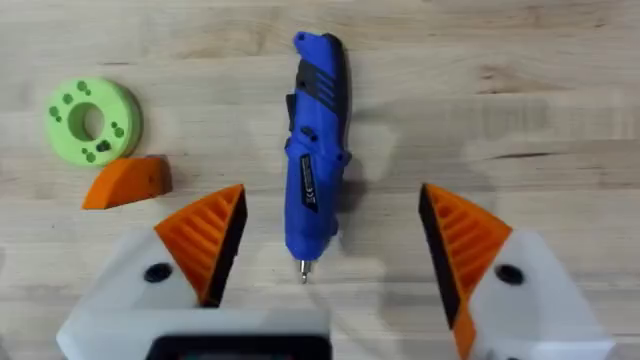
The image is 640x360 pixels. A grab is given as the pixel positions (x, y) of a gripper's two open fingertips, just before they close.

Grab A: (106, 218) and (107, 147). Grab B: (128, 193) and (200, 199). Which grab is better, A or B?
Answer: A

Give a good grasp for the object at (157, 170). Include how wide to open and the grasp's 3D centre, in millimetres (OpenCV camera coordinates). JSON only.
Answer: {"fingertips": [[115, 144], [121, 220]], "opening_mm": 65, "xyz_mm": [-177, 7, 314]}

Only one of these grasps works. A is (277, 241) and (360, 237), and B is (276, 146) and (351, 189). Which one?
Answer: B

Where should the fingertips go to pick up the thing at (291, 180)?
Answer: [[277, 147], [361, 148]]

